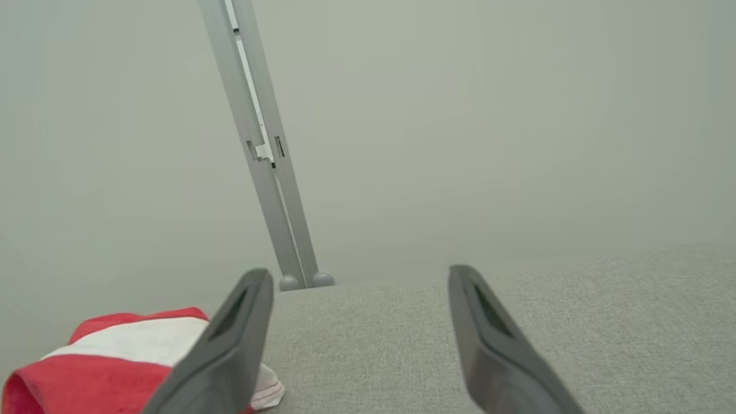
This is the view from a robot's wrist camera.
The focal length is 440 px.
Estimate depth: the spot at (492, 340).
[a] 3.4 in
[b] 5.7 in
[a]
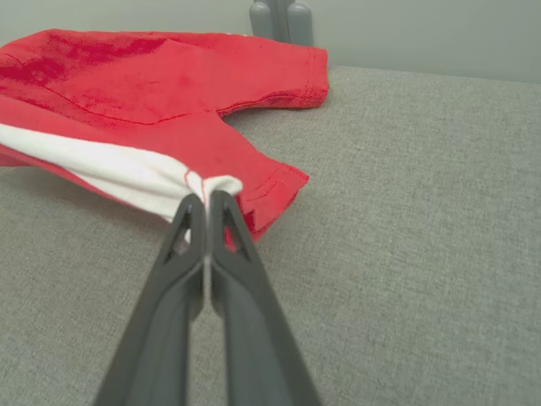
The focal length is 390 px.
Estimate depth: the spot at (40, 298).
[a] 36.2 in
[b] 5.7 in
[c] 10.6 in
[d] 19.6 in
[c]
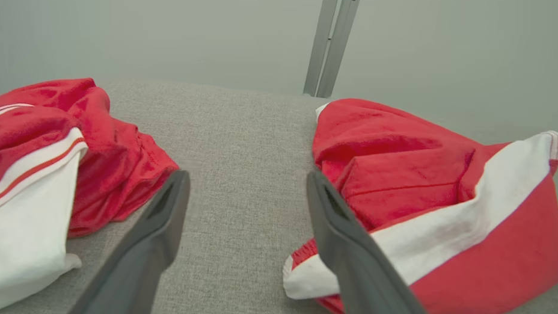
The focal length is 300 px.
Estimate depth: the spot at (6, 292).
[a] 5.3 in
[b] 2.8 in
[a]
